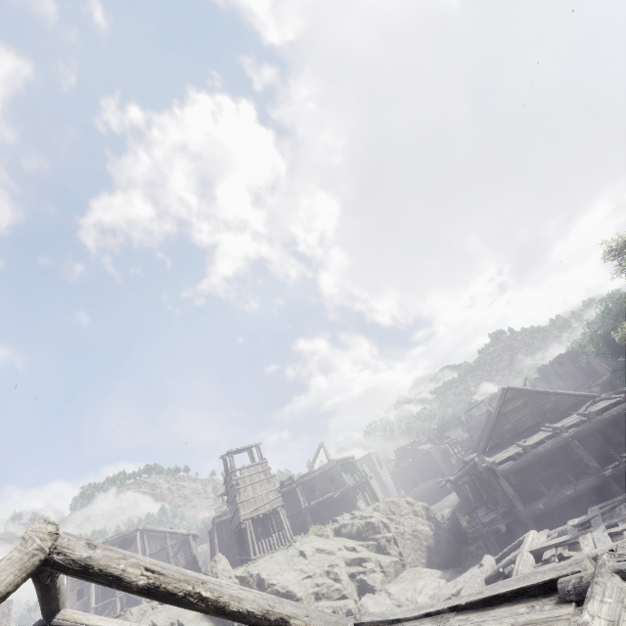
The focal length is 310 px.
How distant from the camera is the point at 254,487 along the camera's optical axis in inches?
1040

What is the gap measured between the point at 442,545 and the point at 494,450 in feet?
28.6

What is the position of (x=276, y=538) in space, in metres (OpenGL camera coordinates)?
(-2.85, -17.51, -24.31)

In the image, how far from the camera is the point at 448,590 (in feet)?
48.6

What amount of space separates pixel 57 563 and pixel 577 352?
70.9m

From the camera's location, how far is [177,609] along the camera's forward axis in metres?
15.8

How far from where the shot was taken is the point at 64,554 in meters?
4.44

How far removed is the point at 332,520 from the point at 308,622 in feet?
75.1

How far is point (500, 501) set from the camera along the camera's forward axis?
21891mm

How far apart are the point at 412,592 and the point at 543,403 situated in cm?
1432

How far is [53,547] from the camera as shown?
175 inches

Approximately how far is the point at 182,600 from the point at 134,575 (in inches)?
32.4

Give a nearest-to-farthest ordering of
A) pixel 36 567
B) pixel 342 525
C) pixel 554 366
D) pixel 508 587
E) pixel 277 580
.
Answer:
pixel 508 587
pixel 36 567
pixel 277 580
pixel 342 525
pixel 554 366

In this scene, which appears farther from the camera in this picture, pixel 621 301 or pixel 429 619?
pixel 621 301

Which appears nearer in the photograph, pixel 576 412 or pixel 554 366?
pixel 576 412

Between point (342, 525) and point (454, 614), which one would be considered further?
point (342, 525)

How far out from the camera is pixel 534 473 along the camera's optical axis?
1948cm

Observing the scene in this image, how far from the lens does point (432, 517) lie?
80.7 feet

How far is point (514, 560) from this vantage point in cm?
1105

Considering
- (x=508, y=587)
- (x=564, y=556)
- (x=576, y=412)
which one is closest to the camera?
(x=508, y=587)

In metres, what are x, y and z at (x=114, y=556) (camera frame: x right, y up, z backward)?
(-2.97, -3.64, -4.69)

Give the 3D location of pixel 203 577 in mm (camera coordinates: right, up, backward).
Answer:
(-1771, -4296, -5082)

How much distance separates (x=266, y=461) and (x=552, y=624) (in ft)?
91.9
